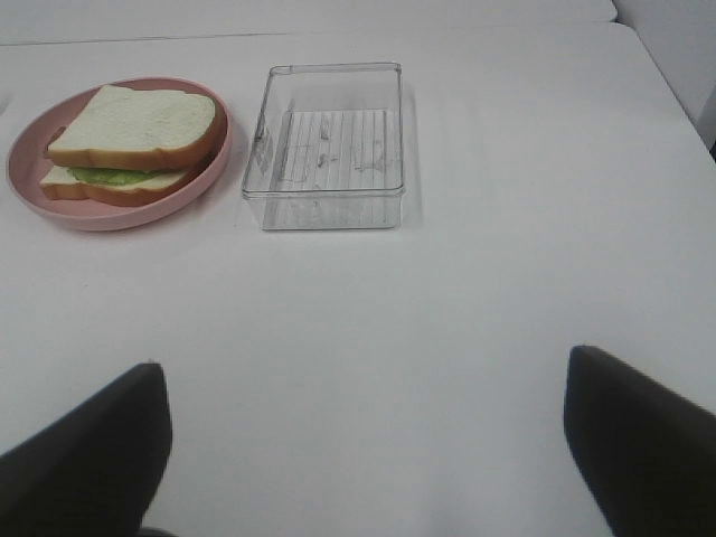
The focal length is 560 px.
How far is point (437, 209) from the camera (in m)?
0.488
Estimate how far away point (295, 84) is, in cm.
57.6
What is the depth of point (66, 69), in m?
0.672
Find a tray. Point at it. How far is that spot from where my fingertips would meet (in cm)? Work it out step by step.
Where the fingertips would meet: pixel (359, 393), depth ~ 12.0 cm
Tray: pixel (327, 147), depth ~ 55.3 cm
Ahead = object depth - fingertip depth = 55.3 - 12.0 = 43.3 cm
Right of the fingertips ~ -3.1 cm
Down from the fingertips ~ -13.2 cm
Total distance = sqrt(ahead**2 + right**2 + down**2) = sqrt(43.3**2 + (-3.1)**2 + (-13.2)**2) = 45.4 cm
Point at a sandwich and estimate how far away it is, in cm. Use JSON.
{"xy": [132, 139], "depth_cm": 48.8}
